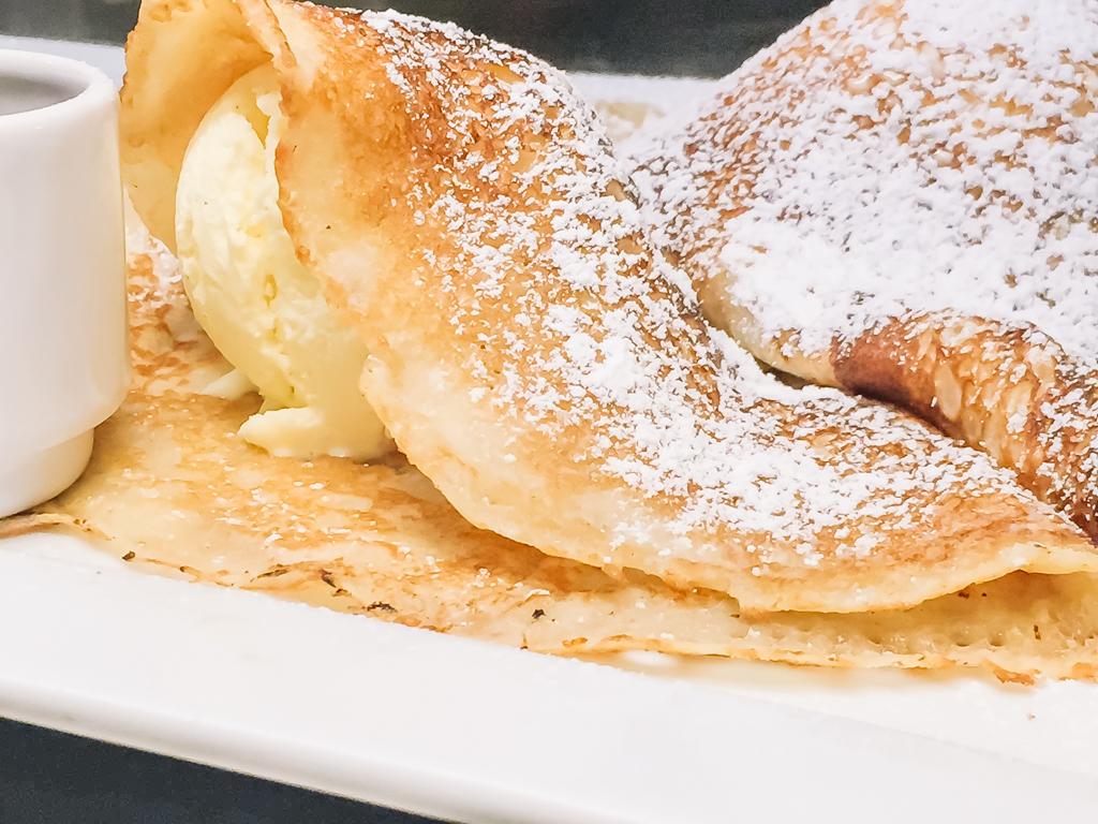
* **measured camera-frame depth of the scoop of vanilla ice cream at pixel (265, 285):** 25.1 centimeters
